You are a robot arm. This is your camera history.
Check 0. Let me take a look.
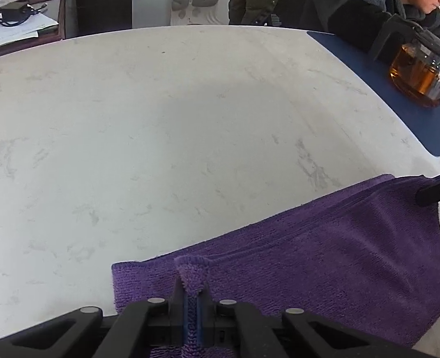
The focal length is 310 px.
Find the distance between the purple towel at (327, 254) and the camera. ~24.0 cm
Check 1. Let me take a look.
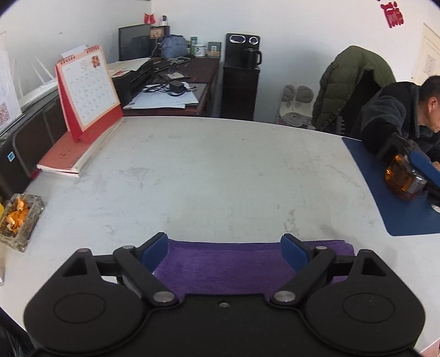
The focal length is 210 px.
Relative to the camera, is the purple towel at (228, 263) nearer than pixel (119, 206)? yes
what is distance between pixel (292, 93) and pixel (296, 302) ~207.1 cm
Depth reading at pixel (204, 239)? ~33.1 cm
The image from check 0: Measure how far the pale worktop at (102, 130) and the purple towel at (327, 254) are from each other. ~25.1 cm
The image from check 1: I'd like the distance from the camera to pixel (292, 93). ~177.2 cm
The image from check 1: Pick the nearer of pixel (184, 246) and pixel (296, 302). pixel (296, 302)
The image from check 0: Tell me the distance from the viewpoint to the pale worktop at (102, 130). ~30.4 cm
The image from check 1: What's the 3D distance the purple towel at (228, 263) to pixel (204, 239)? ~5.9 cm
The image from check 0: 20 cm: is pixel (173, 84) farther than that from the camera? yes
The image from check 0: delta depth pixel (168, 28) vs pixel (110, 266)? ~29.4 cm
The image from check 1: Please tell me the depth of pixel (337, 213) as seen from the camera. ~37.8 cm
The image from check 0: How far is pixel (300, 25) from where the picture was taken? ~104.3 cm
